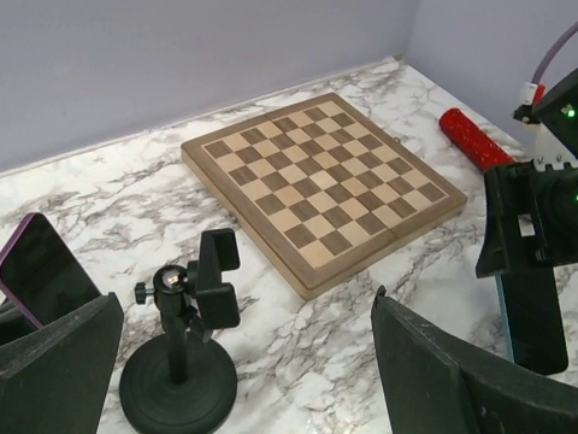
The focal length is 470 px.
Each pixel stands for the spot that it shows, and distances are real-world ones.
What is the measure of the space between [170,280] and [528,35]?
29.09 inches

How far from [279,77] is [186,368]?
0.56 meters

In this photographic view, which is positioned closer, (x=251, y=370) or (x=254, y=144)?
(x=251, y=370)

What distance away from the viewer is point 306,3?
29.75 inches

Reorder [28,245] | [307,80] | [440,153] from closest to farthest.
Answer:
[28,245]
[440,153]
[307,80]

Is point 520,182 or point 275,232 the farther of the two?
point 275,232

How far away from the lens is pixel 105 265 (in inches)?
20.95

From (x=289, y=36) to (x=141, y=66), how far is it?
0.25m

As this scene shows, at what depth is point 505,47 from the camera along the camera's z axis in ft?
2.71

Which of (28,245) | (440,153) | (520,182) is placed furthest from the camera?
(440,153)

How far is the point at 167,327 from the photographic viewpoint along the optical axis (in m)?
0.35

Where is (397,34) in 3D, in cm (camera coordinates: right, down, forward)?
(20.9, -35.1, 94.2)

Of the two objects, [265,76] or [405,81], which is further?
[405,81]

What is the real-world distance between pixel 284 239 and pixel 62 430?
46.6 cm

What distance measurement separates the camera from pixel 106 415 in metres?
0.42

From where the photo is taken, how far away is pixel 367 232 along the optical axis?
1.941ft

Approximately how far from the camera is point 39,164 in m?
0.63

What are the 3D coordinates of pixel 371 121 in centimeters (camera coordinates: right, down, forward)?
(12.9, -15.0, 76.0)

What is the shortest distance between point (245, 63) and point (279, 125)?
0.414 ft

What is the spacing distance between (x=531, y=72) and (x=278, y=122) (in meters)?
0.43

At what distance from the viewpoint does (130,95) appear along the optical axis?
2.187ft

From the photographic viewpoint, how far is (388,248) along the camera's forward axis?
0.59 meters

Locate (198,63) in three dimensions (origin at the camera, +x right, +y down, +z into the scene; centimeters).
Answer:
(-13.4, -22.5, 70.2)
